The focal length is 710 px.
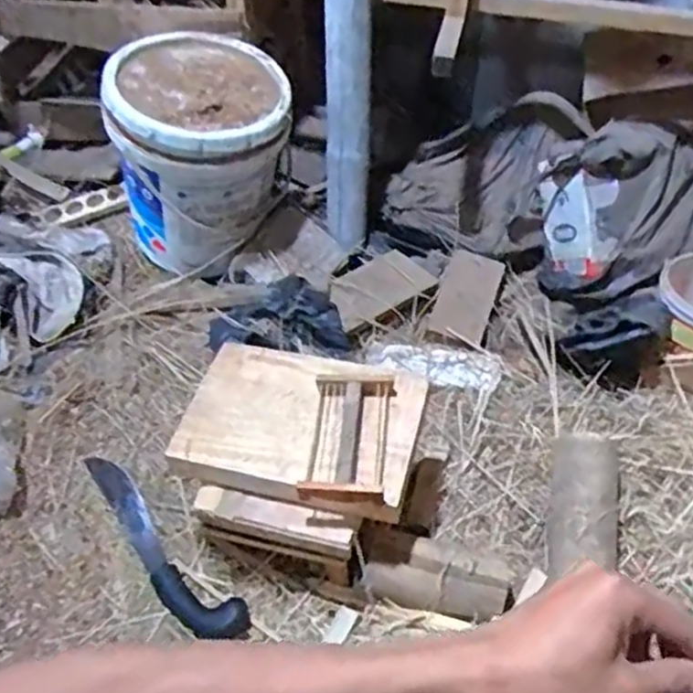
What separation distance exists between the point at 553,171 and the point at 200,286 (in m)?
0.657

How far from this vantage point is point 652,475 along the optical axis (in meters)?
0.965

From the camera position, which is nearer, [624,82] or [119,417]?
[119,417]

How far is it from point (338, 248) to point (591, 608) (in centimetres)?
100.5

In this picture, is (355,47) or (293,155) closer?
(355,47)

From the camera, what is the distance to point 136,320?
3.878 ft

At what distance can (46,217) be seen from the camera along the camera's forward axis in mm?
1345

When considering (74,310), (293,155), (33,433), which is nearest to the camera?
(33,433)

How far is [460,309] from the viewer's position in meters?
1.248

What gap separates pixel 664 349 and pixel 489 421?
0.292 m

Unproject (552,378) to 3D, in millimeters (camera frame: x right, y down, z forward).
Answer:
(319, 50, 1100)

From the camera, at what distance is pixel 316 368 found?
0.910 meters

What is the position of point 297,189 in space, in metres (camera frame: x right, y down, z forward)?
(-0.098, -0.315, 1.426)

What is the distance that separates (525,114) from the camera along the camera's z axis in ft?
4.303

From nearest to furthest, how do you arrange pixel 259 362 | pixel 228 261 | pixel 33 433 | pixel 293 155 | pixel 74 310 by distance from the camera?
1. pixel 259 362
2. pixel 33 433
3. pixel 74 310
4. pixel 228 261
5. pixel 293 155

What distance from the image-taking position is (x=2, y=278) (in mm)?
1157

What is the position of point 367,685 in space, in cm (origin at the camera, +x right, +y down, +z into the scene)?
(1.0, 16.1, 33.8)

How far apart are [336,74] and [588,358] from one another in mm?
605

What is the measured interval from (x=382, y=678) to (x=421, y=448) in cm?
69.3

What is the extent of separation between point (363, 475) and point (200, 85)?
0.707 meters

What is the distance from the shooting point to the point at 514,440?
1.037 metres

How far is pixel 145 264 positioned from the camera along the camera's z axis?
1300 mm
